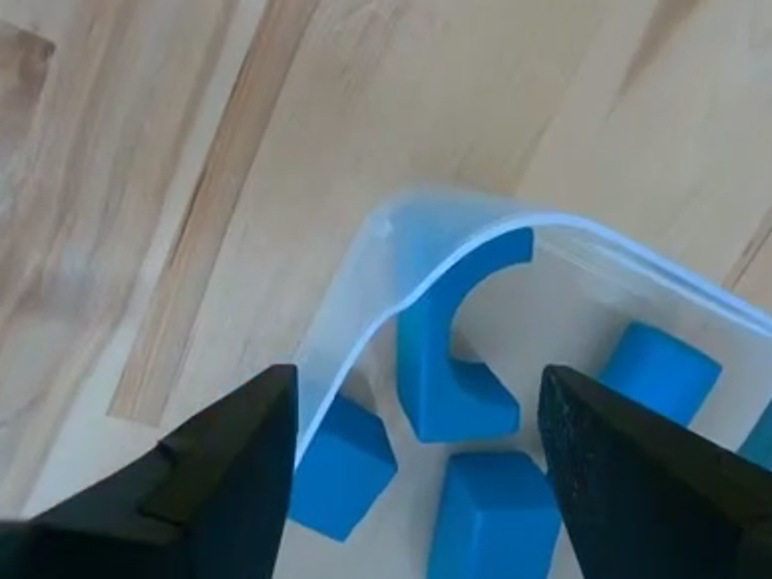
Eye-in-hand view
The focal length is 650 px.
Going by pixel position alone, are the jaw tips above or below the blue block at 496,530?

above

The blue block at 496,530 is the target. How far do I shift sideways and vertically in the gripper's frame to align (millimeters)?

right 28 millimeters, down 82 millimeters

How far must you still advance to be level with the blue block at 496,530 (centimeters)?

6.3 centimeters

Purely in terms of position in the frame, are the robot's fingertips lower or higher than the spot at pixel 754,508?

higher

